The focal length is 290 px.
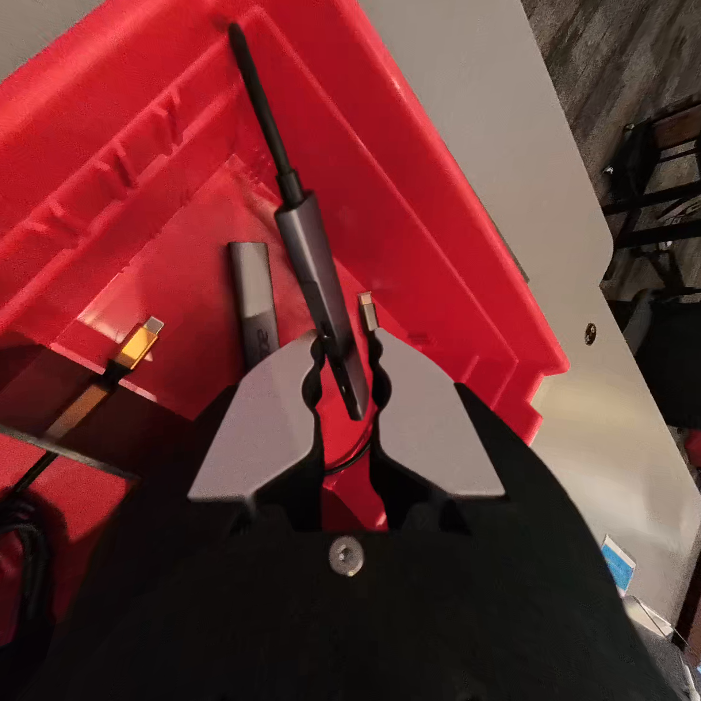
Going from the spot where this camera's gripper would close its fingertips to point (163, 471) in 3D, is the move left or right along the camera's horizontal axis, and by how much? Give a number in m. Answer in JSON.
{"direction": "left", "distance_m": 0.042}

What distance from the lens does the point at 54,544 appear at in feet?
0.480

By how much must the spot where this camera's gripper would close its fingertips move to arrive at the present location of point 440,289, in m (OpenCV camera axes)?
(0.053, -0.028, 0.024)

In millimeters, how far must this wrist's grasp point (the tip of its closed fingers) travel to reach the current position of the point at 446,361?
104

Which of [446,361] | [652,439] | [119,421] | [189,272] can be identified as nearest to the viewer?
[119,421]

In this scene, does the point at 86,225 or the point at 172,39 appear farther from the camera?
the point at 86,225

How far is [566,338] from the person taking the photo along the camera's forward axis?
418mm

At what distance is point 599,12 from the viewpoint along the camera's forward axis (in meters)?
1.490

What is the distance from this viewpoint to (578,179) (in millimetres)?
330

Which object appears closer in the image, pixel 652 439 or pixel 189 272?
pixel 189 272

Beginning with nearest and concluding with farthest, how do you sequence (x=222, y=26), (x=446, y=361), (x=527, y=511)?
1. (x=527, y=511)
2. (x=222, y=26)
3. (x=446, y=361)

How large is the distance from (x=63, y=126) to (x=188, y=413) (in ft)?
0.448

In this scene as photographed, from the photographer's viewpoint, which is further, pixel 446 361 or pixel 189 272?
pixel 446 361

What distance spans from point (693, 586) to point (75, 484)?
64.62 inches

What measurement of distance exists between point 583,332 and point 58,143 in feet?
1.841

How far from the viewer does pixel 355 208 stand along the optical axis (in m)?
0.148

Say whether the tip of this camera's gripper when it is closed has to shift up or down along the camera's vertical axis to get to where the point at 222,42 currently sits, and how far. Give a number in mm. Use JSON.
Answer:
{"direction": "up", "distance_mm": 89}

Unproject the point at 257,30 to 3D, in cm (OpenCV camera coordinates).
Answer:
(-3.1, -10.7, 9.8)

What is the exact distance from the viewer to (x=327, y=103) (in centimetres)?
11.0

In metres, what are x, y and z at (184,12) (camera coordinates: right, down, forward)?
(-0.041, -0.083, 0.072)

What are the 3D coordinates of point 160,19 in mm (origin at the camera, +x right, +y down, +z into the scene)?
(-44, -76, 68)

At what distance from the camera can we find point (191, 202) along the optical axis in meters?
0.156

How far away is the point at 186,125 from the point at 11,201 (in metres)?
0.065

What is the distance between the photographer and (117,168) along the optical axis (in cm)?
9.0

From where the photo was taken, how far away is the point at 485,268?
0.458 ft

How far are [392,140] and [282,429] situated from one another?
110 mm

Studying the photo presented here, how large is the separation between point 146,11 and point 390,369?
0.348 ft
